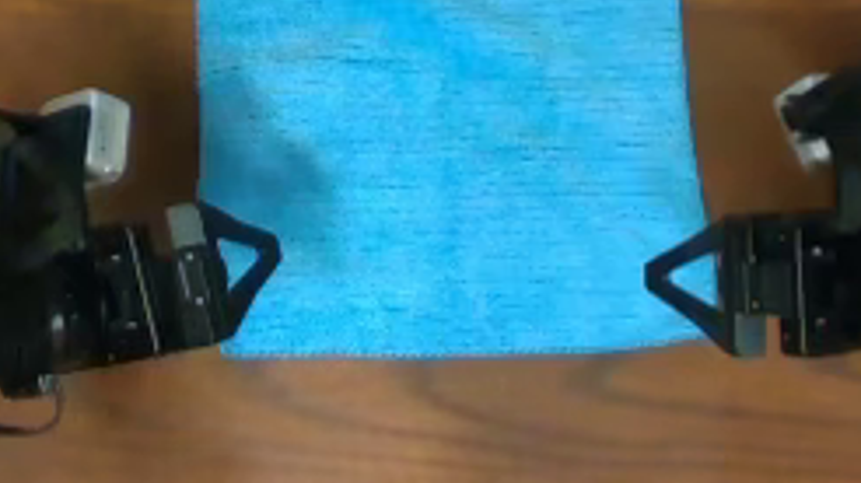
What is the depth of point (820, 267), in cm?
72.2
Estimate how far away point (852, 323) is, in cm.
72.9
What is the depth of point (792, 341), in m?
0.720
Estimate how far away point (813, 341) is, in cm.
71.7
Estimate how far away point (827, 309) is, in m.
0.724
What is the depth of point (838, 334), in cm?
72.9
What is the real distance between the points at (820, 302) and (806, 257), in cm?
2.3
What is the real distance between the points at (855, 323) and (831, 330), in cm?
1.2
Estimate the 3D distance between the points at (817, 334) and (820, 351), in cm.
0.8
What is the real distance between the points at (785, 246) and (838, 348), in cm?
5.3
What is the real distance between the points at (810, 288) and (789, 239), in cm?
2.4
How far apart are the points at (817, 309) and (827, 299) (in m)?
0.009
